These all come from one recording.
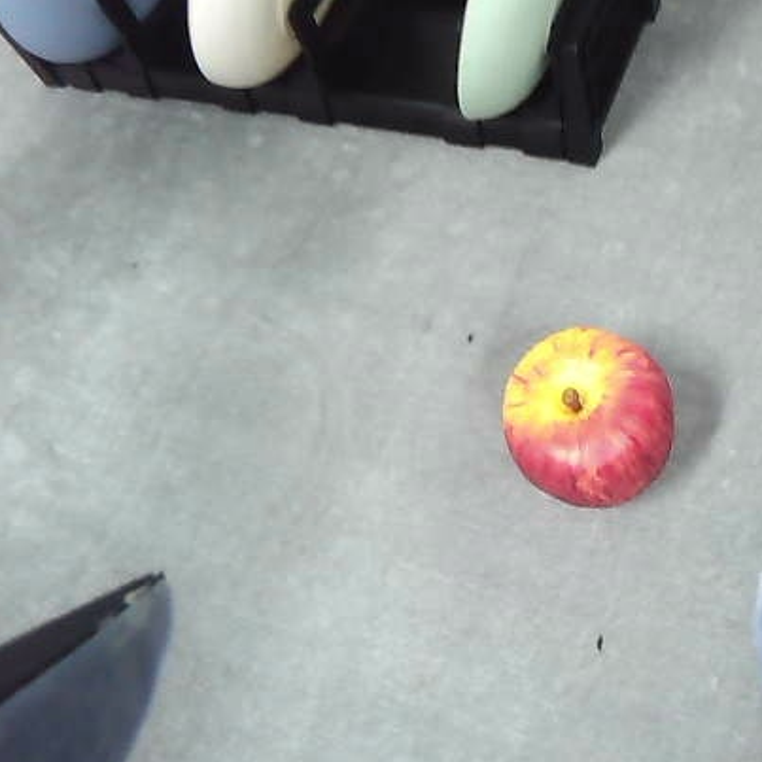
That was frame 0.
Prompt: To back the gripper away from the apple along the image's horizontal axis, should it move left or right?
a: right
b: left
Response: b: left

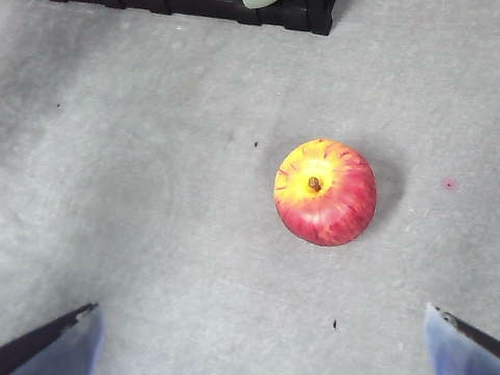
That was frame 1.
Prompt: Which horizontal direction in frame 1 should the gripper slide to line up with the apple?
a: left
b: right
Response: b: right

